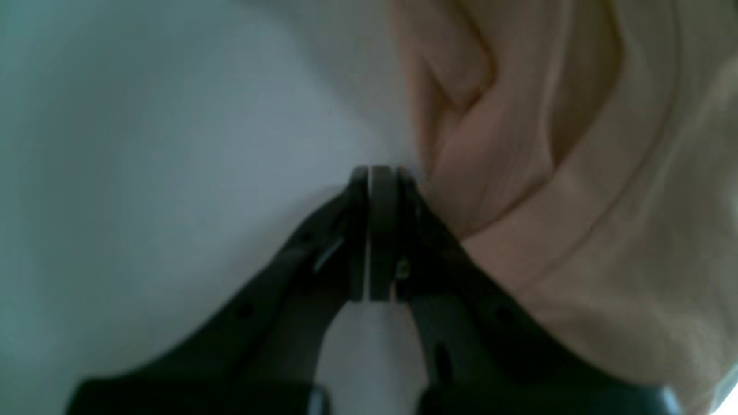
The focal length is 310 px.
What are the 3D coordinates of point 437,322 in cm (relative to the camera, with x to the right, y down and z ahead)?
(1.6, 2.8, 7.9)

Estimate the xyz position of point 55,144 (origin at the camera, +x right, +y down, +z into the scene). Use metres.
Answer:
(-0.132, -0.028, 0.127)

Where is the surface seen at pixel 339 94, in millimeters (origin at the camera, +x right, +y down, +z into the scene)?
(-15, -48, 131)

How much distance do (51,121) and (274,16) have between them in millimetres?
104

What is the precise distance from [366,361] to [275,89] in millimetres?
115

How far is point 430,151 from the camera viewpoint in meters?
0.123

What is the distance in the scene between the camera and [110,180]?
12.7cm

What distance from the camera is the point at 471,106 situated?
0.127 m

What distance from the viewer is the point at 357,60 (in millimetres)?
133

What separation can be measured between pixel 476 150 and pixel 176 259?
0.413ft

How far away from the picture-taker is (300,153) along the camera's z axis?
0.128 m

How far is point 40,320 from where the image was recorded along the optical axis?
0.392 feet

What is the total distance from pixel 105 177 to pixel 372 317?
0.400 feet

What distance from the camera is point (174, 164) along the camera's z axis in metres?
0.127

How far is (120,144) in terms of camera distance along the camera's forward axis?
0.128 m

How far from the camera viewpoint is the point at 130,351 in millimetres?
118

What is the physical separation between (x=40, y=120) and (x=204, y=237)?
0.088 m

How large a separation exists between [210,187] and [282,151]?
32 millimetres
